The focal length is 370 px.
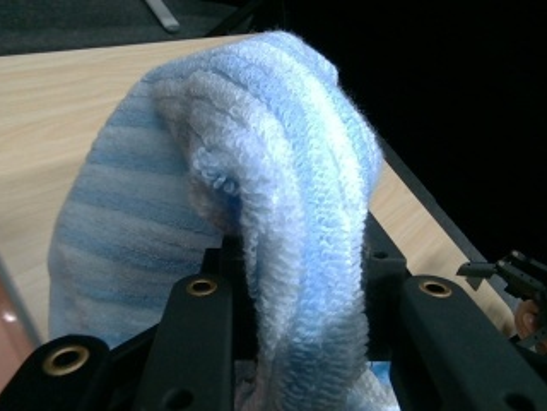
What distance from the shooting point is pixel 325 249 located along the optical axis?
74 mm

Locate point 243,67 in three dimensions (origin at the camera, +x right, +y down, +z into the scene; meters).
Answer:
(-0.007, -0.032, 0.085)

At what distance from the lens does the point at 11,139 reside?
0.34m

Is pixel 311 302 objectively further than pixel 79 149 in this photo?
No

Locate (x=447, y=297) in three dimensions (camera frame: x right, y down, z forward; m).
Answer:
(0.033, 0.018, 0.072)

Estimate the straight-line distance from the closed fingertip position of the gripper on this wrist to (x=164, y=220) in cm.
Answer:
4.3

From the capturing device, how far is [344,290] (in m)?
0.07

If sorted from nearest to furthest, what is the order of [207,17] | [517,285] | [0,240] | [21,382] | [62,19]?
1. [21,382]
2. [0,240]
3. [517,285]
4. [62,19]
5. [207,17]

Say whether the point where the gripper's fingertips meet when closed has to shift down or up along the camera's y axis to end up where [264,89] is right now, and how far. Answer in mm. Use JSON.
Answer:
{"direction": "up", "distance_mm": 33}

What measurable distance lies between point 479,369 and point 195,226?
8.8 cm

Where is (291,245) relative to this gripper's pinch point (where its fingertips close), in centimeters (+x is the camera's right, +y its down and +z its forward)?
(-0.3, 0.0, -4.0)

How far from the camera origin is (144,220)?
12.4 cm

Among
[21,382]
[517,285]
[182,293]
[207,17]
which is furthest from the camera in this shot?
[207,17]

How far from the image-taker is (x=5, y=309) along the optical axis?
26.4cm

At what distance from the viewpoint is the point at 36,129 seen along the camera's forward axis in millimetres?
357

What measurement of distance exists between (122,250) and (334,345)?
0.271 feet

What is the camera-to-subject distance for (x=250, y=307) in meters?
0.08

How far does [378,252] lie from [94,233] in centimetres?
9.6

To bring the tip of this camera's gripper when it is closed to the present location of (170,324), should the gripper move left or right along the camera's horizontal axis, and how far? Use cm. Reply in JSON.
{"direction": "left", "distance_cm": 2.4}

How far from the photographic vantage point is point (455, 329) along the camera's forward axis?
0.06 m

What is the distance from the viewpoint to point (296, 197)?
7.6 centimetres

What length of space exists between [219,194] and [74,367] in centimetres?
4.5

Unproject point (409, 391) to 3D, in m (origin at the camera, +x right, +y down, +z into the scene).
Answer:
(0.025, 0.035, 0.070)

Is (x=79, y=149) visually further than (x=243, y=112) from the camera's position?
Yes

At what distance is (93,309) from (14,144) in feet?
0.98

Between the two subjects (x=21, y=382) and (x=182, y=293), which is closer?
(x=21, y=382)
